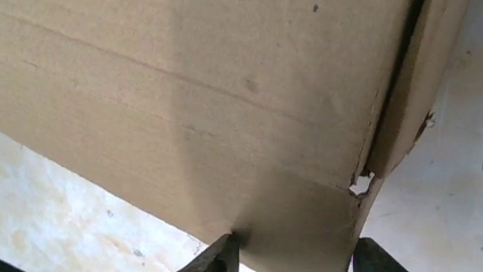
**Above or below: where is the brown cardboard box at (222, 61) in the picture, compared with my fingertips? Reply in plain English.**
In the picture, the brown cardboard box at (222, 61) is above the fingertips.

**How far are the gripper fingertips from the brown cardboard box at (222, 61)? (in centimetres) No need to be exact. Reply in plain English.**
The distance from the fingertips to the brown cardboard box at (222, 61) is 6cm.

